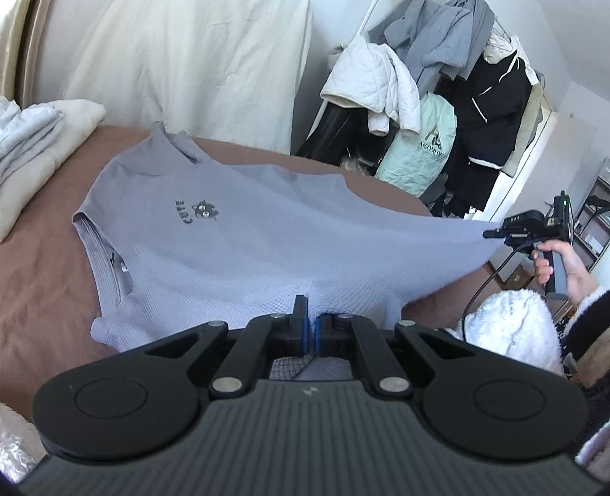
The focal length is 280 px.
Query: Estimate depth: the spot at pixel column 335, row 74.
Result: about 100.2 centimeters
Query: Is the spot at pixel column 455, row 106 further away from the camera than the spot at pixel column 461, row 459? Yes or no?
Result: yes
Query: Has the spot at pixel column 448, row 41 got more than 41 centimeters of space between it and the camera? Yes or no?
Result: yes
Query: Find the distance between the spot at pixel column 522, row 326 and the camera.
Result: about 31.1 centimeters
